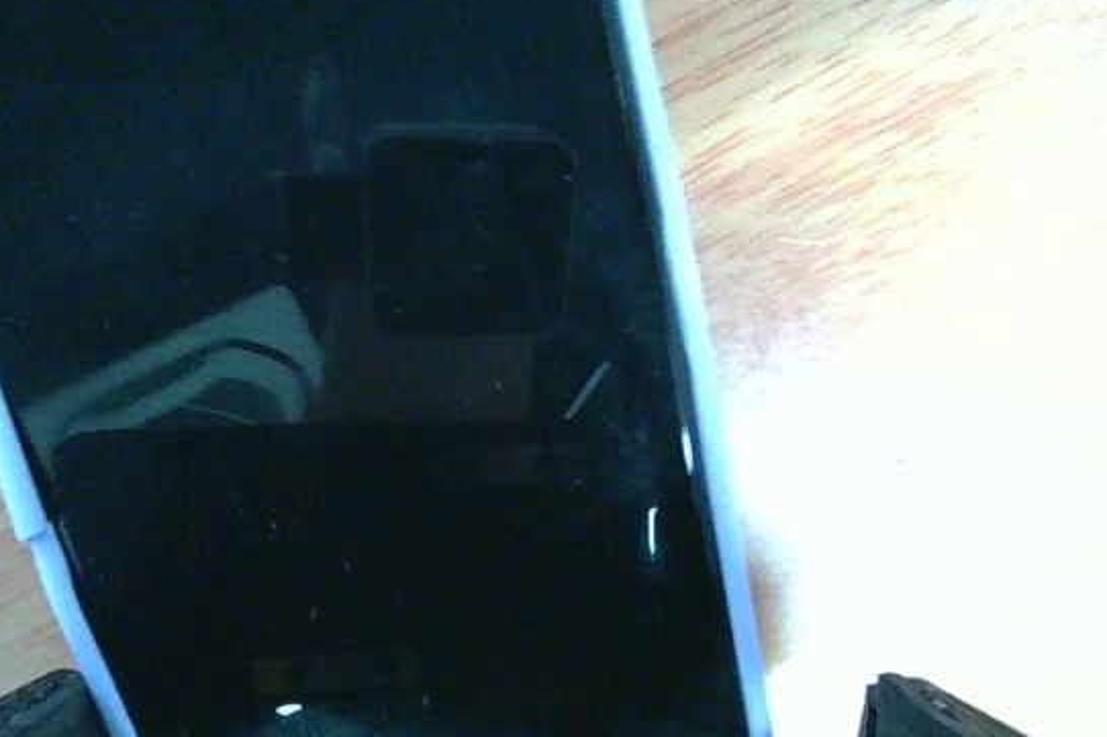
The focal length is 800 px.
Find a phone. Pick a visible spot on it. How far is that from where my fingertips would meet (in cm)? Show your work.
Where the fingertips would meet: at (487, 720), depth ≈ 9.5 cm
Phone: at (299, 250), depth ≈ 8.1 cm
Ahead = object depth − fingertip depth = 8.1 − 9.5 = -1.4 cm
Right of the fingertips ≈ -1.9 cm
Down from the fingertips ≈ -5.3 cm
Total distance = √(ahead² + right² + down²) = √((-1.4)² + (-1.9)² + (-5.3)²) = 5.8 cm
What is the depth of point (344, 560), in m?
0.09
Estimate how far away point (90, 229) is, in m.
0.08
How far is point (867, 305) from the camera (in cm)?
10.2
